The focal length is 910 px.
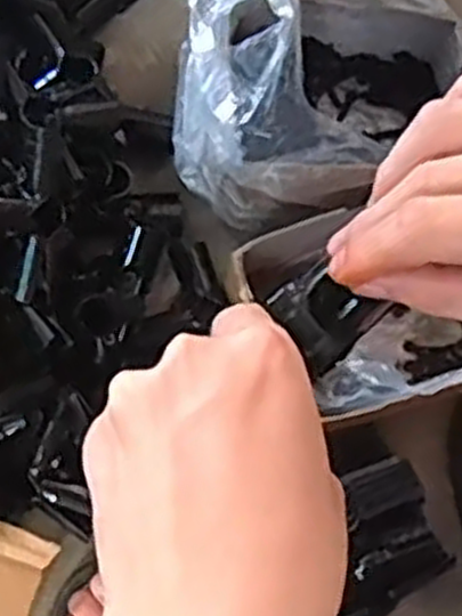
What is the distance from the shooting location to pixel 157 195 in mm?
763

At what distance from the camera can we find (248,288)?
2.161 ft

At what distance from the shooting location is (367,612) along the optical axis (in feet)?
2.181

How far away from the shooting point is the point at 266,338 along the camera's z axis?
0.284 metres

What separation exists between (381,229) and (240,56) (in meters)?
0.408

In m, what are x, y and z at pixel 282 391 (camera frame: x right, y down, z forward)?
(0.015, 0.025, 0.275)

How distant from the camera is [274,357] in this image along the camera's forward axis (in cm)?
28.0

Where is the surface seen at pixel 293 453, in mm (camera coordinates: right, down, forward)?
(18, 42, 266)

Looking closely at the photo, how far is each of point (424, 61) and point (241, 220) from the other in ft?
0.727

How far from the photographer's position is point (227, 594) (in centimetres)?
23.7

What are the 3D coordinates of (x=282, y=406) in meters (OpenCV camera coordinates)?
(0.015, 0.029, 0.272)

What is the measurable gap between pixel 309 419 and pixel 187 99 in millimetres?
480

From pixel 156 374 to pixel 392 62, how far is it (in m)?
0.609

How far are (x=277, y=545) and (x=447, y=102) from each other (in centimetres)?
16.2

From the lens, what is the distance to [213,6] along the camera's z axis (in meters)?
0.700

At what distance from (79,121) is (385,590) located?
1.328 ft

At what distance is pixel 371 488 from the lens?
2.210 feet

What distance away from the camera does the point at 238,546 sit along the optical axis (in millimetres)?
243
